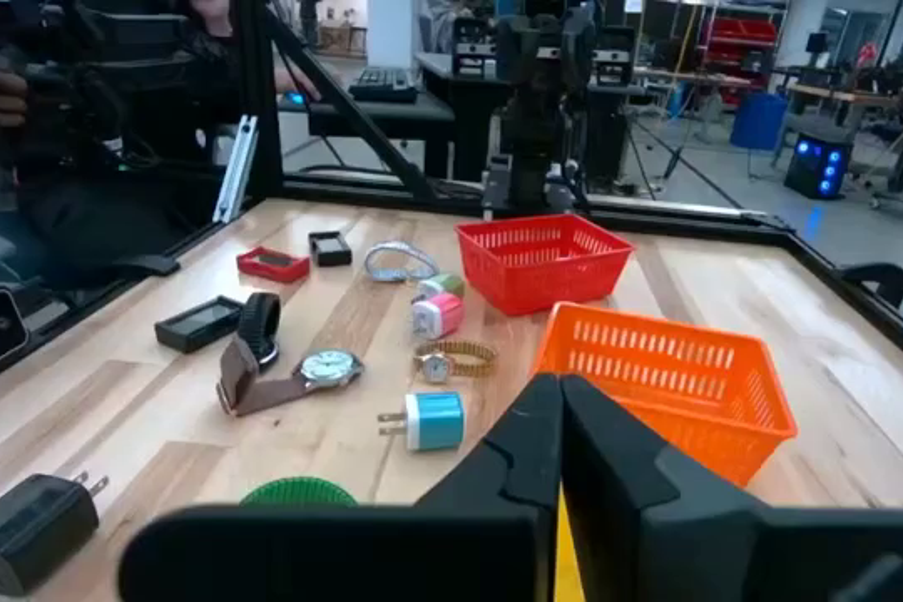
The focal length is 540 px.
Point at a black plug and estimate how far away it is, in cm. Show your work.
Location: (40, 512)
Opposite edges: (10, 492), (63, 563)
Span in pixels = √((63 − 10)² + (563 − 492)²) = 89 px
True span ≈ 3.9 cm
Distance = focal length × true span / span in pixels = 540 × 3.9 / 89 = 23.7 cm
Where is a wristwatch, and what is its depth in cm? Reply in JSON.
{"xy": [306, 368], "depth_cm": 38.2}
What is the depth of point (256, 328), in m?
0.40
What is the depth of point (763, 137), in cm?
547.7
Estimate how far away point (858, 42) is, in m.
4.51
